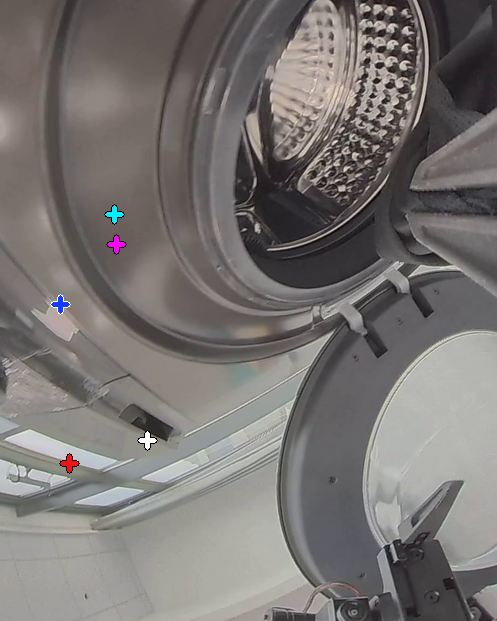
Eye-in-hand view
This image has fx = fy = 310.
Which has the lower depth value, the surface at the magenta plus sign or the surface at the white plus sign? The surface at the magenta plus sign is nearer.
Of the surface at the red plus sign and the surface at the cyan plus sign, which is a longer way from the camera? Looks like the surface at the red plus sign.
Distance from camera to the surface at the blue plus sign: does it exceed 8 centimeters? Yep.
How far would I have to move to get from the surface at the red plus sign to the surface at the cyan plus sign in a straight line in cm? It's about 259.4 centimeters.
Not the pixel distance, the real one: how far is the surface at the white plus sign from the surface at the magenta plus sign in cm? Estimated: 25.6 centimeters.
